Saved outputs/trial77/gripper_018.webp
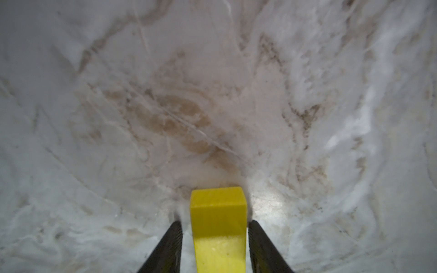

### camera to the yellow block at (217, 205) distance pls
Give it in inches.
Roughly 3.0 inches.

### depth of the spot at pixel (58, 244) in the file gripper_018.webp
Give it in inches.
Roughly 3.7 inches.

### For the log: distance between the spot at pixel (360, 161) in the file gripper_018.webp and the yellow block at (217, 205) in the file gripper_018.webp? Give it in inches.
Roughly 3.3 inches.

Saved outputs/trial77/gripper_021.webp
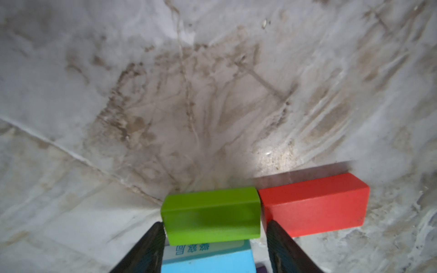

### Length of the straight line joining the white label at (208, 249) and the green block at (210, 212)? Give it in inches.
Roughly 1.5 inches.

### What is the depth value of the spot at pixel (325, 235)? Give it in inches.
Roughly 4.7 inches.

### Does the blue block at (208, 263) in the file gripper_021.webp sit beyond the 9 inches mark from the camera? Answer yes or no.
No.

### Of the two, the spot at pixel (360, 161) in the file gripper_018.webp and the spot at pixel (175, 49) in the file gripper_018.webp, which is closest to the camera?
The spot at pixel (175, 49) in the file gripper_018.webp.

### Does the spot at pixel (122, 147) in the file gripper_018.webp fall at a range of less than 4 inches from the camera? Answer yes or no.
Yes.

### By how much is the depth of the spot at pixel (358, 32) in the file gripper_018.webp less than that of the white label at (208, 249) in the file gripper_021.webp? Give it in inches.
1.7 inches.

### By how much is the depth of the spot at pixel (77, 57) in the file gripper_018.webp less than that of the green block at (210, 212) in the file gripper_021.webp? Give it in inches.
1.1 inches.

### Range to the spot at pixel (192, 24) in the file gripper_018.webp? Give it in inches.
Roughly 2.5 inches.

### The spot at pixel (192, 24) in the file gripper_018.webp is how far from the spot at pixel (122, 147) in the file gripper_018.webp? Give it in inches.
Roughly 2.4 inches.

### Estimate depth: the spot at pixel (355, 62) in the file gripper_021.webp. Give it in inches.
Roughly 3.0 inches.

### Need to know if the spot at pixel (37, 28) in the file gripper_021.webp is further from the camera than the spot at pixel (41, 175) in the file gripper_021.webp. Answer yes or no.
No.

